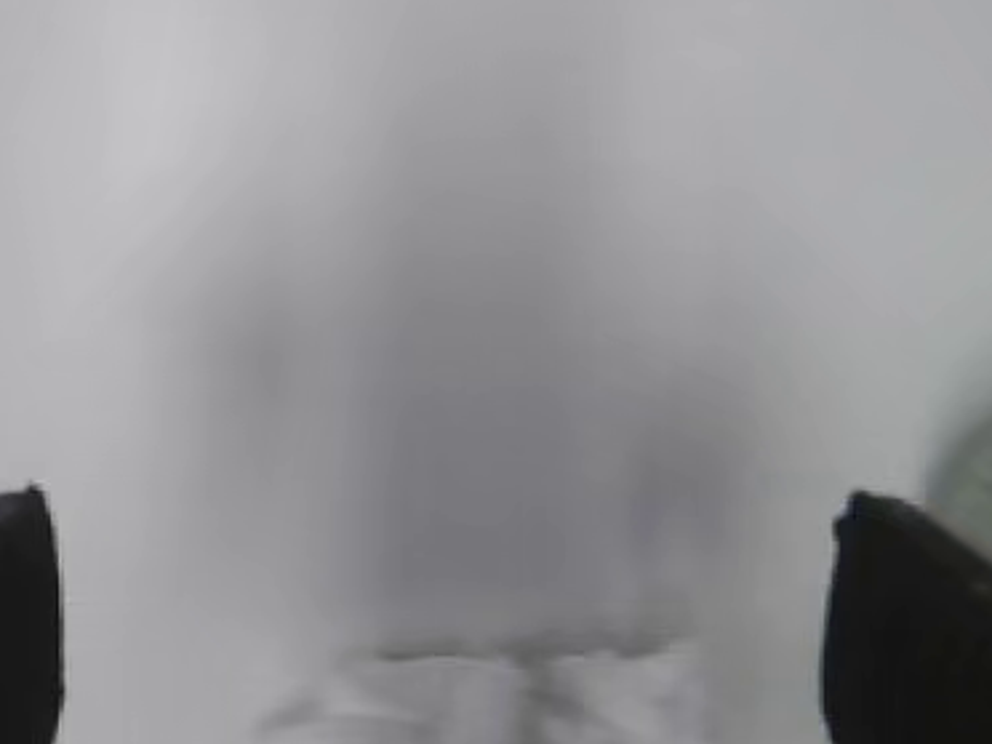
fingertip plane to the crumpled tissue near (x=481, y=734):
12.7 cm
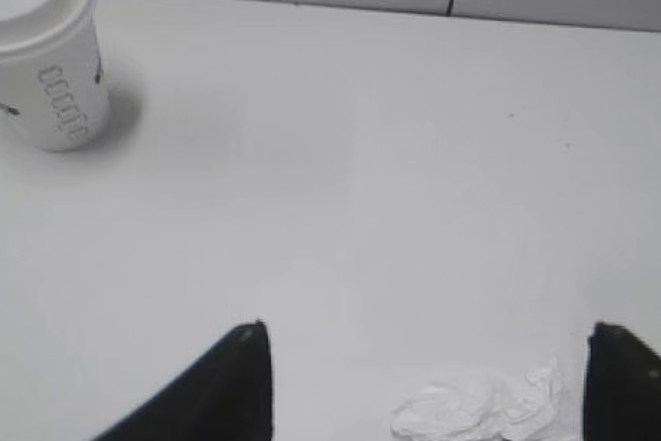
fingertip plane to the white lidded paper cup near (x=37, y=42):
26.6 cm
